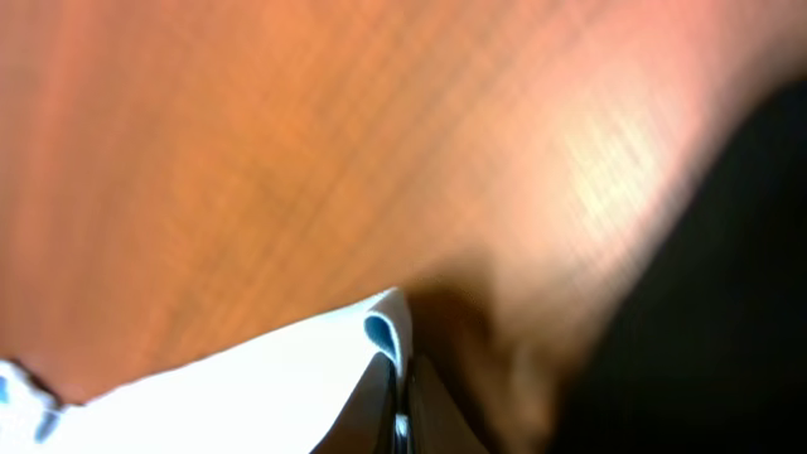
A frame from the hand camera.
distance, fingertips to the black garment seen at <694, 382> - 0.06 meters
